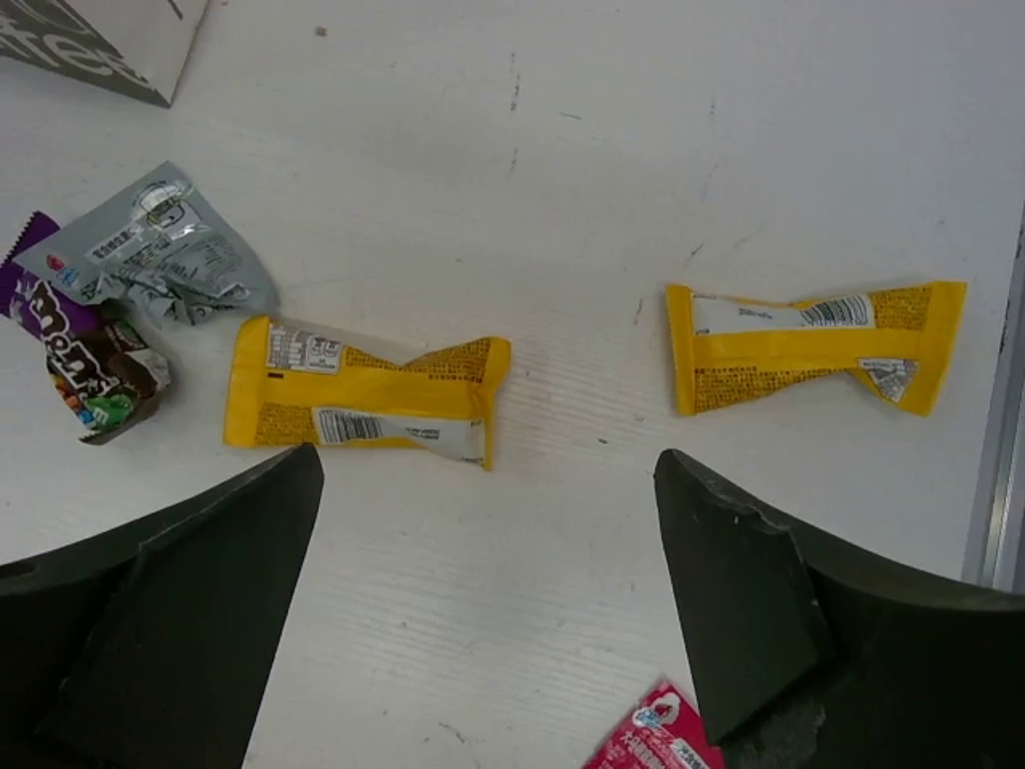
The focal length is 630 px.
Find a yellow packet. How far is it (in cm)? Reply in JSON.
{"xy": [742, 351], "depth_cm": 29.5}
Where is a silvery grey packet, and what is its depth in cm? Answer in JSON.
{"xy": [154, 249], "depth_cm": 31.1}
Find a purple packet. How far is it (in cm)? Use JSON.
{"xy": [108, 375], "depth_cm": 28.5}
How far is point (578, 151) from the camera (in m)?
0.33
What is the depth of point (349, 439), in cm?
30.1
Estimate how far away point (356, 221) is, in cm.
32.6
